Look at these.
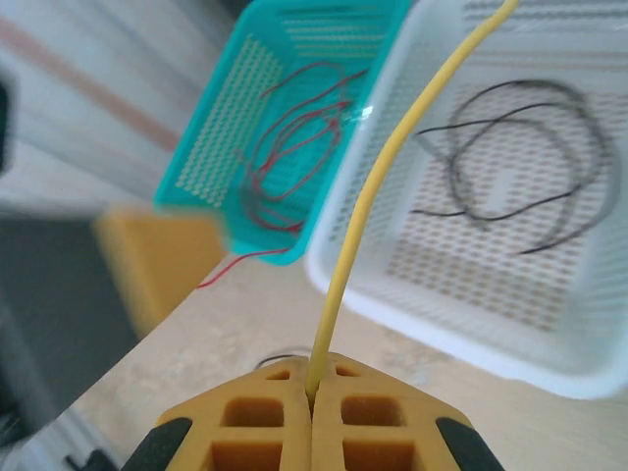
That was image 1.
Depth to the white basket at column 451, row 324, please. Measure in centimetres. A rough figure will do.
33
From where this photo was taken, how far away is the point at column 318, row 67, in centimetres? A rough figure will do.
60
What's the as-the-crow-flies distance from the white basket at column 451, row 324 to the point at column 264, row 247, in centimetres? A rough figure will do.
20
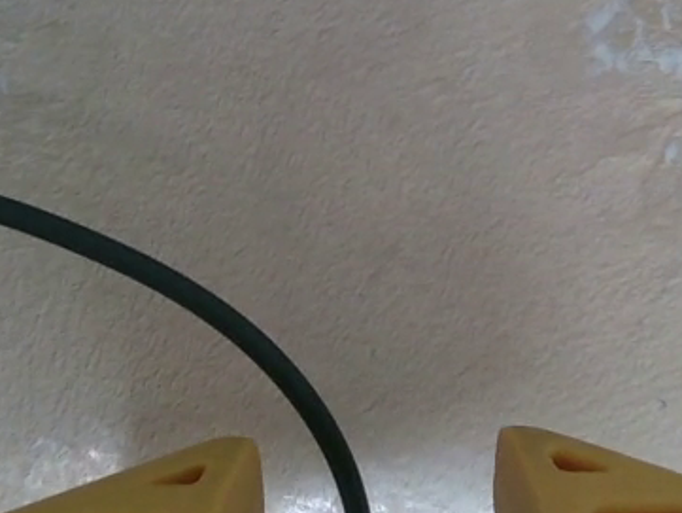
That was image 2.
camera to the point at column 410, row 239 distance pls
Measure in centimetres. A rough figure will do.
11
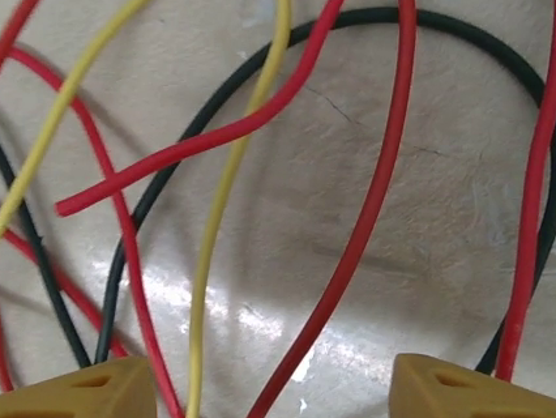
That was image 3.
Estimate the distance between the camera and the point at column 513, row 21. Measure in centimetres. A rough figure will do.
10
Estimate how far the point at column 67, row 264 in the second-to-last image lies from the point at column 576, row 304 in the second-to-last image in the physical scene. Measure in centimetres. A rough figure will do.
7
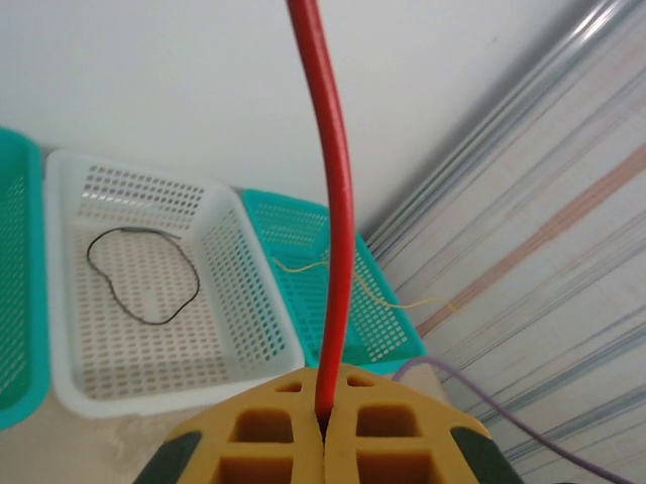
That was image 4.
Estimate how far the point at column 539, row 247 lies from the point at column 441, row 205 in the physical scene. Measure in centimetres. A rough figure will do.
24
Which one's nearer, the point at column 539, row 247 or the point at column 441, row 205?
point at column 539, row 247
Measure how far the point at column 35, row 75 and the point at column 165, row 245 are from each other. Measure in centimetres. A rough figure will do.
28
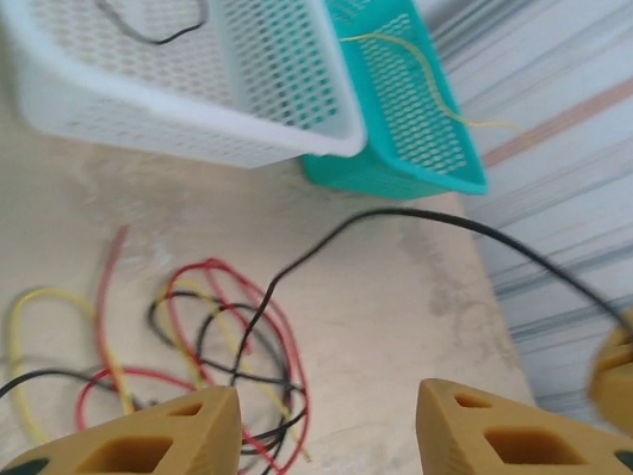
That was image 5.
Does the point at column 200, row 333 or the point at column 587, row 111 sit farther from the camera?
point at column 587, row 111
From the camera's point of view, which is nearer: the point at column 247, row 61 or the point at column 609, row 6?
point at column 247, row 61
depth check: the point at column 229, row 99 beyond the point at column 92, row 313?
Yep
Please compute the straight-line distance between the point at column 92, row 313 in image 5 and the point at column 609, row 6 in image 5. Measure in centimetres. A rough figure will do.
84
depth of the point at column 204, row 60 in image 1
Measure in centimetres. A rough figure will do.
77
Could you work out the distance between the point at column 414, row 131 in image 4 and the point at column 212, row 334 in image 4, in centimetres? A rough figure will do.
62
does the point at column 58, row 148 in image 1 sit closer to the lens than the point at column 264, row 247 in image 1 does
Nope
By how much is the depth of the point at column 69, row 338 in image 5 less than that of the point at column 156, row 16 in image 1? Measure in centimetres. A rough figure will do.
40
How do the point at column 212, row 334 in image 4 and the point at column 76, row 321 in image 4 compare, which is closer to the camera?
point at column 76, row 321 in image 4
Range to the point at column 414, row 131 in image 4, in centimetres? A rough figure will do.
88
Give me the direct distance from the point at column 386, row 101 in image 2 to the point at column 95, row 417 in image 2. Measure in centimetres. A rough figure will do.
6
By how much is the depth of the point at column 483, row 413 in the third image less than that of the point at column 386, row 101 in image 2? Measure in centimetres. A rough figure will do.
3
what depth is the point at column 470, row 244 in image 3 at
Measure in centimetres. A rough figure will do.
11
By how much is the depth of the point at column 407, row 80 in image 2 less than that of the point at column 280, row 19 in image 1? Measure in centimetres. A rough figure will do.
46
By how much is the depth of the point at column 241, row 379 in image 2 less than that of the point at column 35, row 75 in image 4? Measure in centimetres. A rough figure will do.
42
